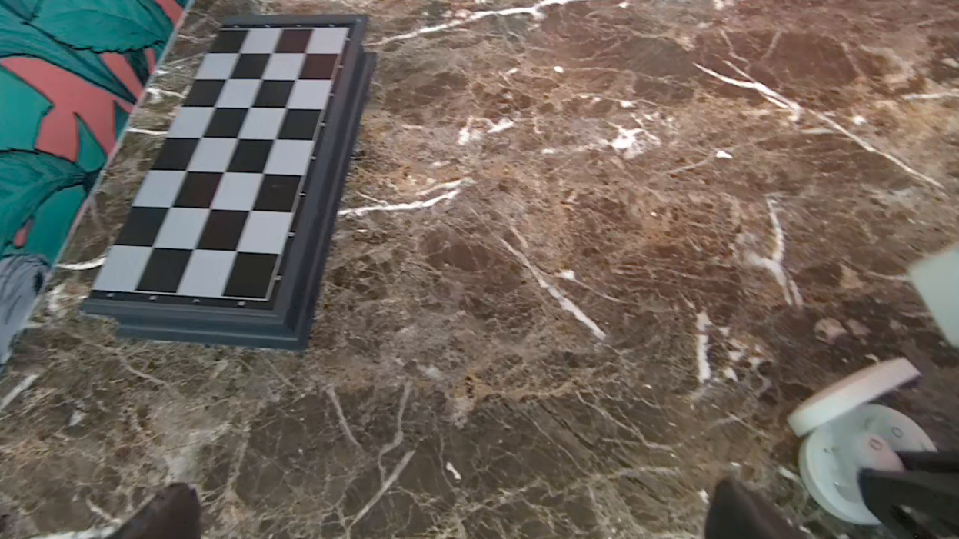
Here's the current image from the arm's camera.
[request] If the image were mistakenly rotated a full 360 degrees, which side of centre would the folded chessboard at (x=236, y=168) land on, left or right?
[reply] Left.
[request] Would the folded chessboard at (x=236, y=168) be on the right or left hand side of a person facing the camera head-on?
[reply] Right.
